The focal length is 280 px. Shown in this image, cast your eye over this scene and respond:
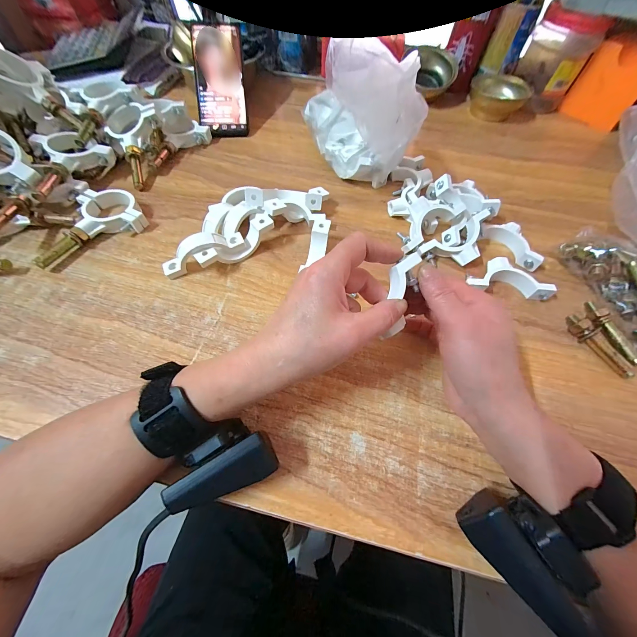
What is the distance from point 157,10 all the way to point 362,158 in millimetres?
629

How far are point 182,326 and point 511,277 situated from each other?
1.130ft

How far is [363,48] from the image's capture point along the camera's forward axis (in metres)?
0.255

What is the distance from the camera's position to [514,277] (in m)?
0.292

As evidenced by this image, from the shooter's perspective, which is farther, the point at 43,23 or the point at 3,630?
the point at 43,23

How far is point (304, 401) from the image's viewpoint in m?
0.237

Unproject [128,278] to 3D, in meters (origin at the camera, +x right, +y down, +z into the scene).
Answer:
(-0.205, -0.044, 0.298)

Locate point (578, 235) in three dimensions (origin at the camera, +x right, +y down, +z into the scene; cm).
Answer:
(30.9, -9.8, 32.8)

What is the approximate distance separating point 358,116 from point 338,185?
9.5cm

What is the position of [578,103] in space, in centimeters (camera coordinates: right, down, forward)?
(47.2, -39.1, 50.2)

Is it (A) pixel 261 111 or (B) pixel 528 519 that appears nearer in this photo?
(B) pixel 528 519

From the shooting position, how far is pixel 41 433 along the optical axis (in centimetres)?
17.2

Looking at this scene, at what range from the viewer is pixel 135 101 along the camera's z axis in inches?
15.07

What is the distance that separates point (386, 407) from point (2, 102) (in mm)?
594

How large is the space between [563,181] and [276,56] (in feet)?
1.880

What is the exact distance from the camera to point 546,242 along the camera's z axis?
333 mm

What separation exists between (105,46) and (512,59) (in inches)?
28.40

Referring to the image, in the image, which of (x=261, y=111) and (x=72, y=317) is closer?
(x=72, y=317)

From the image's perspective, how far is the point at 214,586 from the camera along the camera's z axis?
14.55 inches

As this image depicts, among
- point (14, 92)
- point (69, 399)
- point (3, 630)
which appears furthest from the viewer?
point (14, 92)

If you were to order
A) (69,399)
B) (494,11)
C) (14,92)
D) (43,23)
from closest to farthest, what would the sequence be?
(69,399) → (14,92) → (494,11) → (43,23)

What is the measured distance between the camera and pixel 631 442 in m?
0.224

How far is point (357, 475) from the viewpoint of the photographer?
0.210 meters
